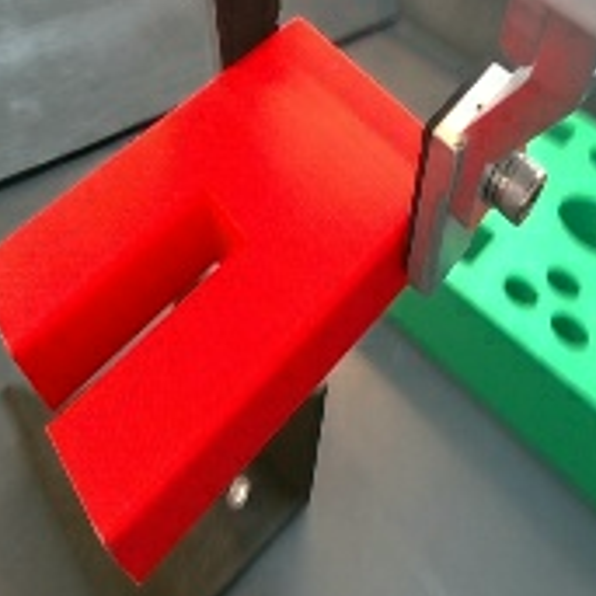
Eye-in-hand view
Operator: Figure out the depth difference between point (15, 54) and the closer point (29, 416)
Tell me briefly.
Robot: About 14.7 cm.
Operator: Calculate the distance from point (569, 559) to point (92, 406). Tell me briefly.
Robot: Just about 27.0 cm.
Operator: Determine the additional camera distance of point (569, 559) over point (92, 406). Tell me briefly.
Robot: By about 17.2 cm.
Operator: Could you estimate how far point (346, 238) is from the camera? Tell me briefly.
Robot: Approximately 13.3 cm.
